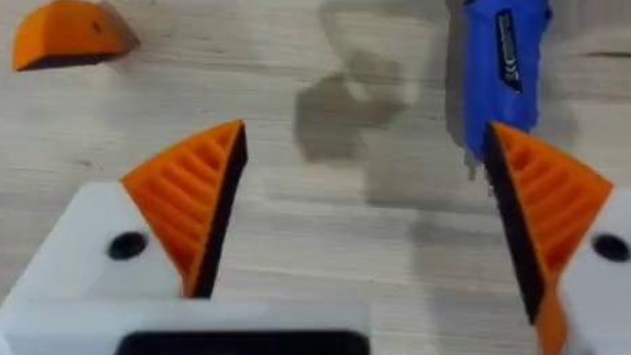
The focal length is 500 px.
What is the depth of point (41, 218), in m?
0.375
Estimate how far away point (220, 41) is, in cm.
35.3
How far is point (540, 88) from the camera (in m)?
0.355
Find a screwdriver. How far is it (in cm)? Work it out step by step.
Position in the image: (507, 4)
Endpoints: (461, 13), (550, 17)
Size in pixels = sqrt((550 - 461)^2 + (17 - 13)^2) = 89 px
Real size: about 5.6 cm
Depth = focal length * real size / size in pixels = 500 * 5.6 / 89 = 31.5 cm
